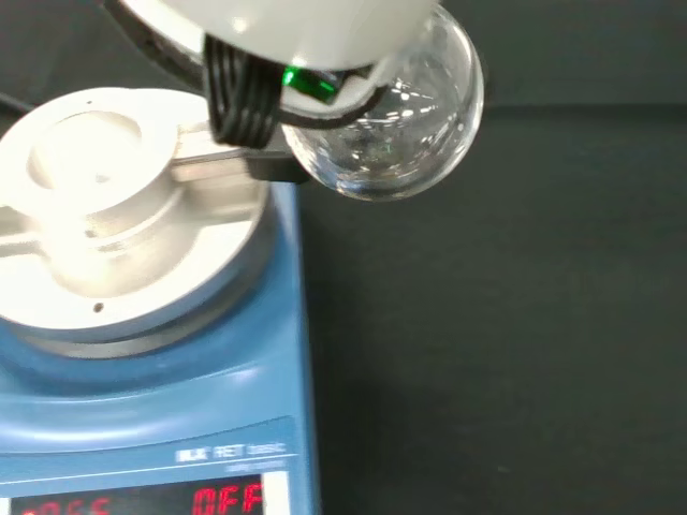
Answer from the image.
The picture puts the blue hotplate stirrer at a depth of 28.3 centimetres.
